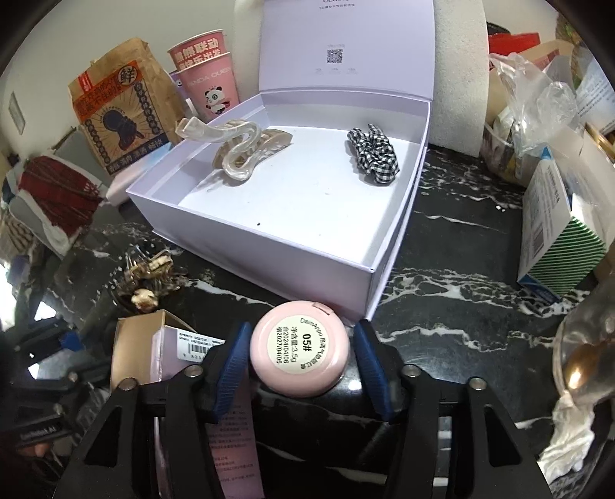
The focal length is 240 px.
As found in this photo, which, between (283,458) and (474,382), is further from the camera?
(283,458)

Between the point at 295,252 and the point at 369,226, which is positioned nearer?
the point at 295,252

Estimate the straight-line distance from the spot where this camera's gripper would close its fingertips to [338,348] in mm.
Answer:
31

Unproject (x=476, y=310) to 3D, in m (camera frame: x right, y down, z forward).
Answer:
(0.109, 0.031, 0.117)

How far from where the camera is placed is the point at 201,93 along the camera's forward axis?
253mm

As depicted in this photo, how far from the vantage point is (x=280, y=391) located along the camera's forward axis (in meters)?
0.099

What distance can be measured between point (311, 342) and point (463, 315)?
9.5 cm

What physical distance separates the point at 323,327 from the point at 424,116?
0.233m

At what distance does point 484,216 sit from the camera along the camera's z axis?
15.6 centimetres

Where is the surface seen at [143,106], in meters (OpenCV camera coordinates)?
(-0.240, -0.235, 0.238)

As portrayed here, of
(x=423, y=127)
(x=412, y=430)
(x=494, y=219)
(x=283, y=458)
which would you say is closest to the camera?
(x=412, y=430)

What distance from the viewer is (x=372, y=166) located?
17.7cm

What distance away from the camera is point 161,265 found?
153 mm

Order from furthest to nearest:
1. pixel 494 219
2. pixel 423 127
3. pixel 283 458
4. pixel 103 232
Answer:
pixel 103 232 → pixel 423 127 → pixel 494 219 → pixel 283 458

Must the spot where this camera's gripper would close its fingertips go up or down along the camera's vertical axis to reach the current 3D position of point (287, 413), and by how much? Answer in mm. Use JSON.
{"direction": "down", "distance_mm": 43}

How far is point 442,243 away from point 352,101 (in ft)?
0.620

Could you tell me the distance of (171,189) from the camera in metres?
0.212

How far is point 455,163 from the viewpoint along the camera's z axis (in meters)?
0.201

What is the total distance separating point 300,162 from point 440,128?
160 mm

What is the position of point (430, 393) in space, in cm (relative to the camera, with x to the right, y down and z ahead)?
(4.2, 4.3, 6.1)

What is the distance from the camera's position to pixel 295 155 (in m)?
0.238

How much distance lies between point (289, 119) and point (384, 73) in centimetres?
14.5

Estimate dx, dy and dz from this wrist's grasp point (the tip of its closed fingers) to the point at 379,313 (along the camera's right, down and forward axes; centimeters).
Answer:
(4.4, -0.6, 0.1)

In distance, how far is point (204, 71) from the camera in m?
0.225

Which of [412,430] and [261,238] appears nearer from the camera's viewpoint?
[412,430]

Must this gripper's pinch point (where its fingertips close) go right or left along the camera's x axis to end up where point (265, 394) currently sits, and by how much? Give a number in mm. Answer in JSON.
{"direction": "left", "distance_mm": 22}

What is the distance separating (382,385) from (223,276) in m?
0.131
